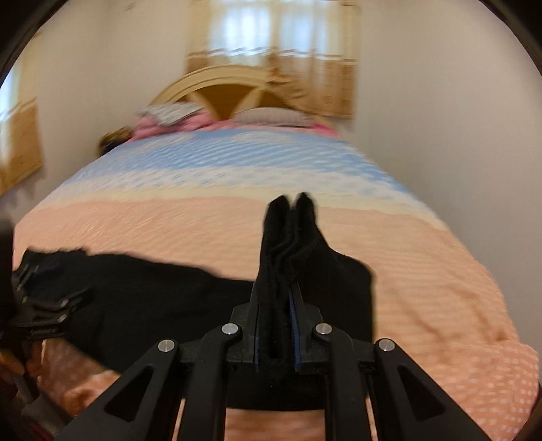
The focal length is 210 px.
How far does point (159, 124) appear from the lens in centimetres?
117.6

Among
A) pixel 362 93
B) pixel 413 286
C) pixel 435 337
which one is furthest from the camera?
pixel 362 93

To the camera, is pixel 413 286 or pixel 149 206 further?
pixel 149 206

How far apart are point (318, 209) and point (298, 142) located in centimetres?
65.9

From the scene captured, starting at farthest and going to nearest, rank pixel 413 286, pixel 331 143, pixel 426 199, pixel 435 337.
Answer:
pixel 426 199
pixel 331 143
pixel 413 286
pixel 435 337

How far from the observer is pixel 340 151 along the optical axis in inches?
32.60

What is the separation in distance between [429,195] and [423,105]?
0.717 metres

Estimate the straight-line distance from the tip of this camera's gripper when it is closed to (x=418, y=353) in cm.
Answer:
18.4

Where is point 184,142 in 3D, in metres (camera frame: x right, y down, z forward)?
(-0.438, -0.453, 0.903)

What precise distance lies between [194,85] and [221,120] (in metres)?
0.455

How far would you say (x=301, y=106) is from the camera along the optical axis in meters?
1.554

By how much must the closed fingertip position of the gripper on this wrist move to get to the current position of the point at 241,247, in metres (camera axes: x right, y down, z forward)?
(-0.043, -0.018, 0.157)

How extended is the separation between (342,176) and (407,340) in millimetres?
490

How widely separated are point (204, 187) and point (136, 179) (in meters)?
0.270

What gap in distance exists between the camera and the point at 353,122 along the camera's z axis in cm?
165.7

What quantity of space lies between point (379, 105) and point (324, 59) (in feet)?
2.252

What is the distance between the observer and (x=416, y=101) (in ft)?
3.614

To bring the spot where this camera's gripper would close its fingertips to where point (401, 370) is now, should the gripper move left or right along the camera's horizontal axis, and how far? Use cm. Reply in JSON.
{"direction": "right", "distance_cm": 4.3}

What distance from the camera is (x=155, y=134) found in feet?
3.949

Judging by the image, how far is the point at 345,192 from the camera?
0.483 m

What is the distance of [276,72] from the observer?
4.577ft

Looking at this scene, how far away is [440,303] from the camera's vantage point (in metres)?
0.204

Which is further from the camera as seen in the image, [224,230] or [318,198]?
[318,198]

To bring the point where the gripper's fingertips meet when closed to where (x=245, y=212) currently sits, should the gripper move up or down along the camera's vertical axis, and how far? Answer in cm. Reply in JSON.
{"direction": "up", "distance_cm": 7.4}

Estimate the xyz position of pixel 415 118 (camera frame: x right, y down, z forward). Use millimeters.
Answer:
(1144, -917, 1178)

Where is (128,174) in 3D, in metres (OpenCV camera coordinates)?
(-0.491, -0.201, 0.567)
